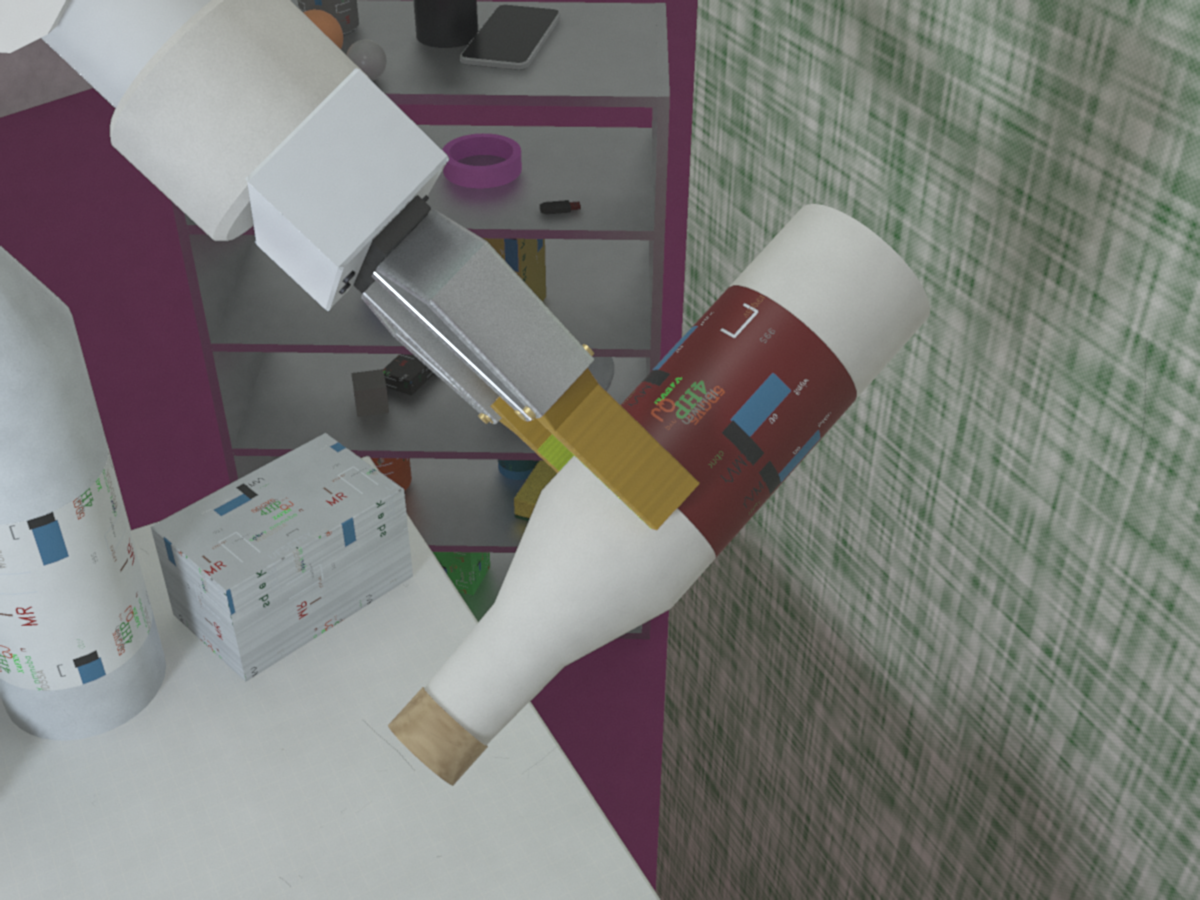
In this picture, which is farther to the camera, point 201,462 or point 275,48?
point 201,462

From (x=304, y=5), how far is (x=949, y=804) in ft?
3.719

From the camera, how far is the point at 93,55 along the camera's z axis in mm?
436

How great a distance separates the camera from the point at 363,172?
1.331 feet

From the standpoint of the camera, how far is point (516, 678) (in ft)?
1.534

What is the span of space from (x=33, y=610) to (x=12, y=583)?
0.066 feet

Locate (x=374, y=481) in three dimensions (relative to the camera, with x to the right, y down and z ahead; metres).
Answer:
(-0.131, 0.018, 0.826)

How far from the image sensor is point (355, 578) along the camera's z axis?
826 millimetres

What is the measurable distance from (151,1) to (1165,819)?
61.5 centimetres

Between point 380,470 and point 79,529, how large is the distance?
4.041ft

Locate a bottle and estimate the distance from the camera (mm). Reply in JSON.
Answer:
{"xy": [720, 431], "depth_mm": 467}

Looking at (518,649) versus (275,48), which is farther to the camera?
(518,649)

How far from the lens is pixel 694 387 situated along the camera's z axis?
472 millimetres

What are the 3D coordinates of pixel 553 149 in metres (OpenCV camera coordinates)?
(-0.057, -0.369, 1.743)

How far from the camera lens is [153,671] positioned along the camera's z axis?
0.784 m

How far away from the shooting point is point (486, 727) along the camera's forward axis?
468mm

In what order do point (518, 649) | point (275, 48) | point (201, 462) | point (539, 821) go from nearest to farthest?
point (275, 48) → point (518, 649) → point (539, 821) → point (201, 462)

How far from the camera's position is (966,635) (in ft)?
2.756
